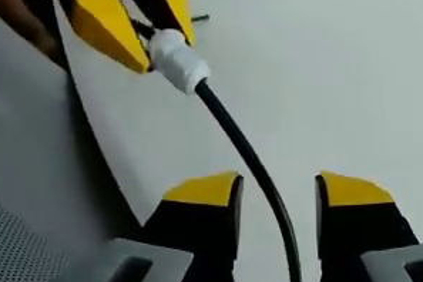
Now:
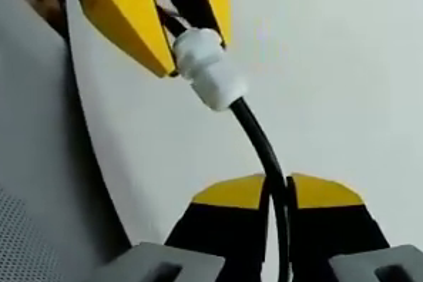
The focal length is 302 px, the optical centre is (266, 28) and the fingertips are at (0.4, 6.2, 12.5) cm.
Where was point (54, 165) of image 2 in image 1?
[69, 177]
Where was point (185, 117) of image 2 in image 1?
[181, 113]
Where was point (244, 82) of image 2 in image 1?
[204, 66]
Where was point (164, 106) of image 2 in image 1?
[161, 106]
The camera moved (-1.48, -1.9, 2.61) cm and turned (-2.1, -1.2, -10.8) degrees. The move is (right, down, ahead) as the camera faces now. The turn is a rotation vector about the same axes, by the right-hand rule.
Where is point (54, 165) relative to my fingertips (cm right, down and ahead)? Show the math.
Match in image 1: (69, 177)
Lens distortion: too large to triangulate
Estimated depth ≈ 20.9 cm
Right of the camera ≈ -19.9 cm
Down from the camera ≈ 12.9 cm
From the fingertips = (right, down, depth) − fingertips = (-19.9, 12.9, 20.9) − (0.4, 6.2, 12.5) = (-20.3, 6.7, 8.4) cm
Is that point where the fingertips would close? no
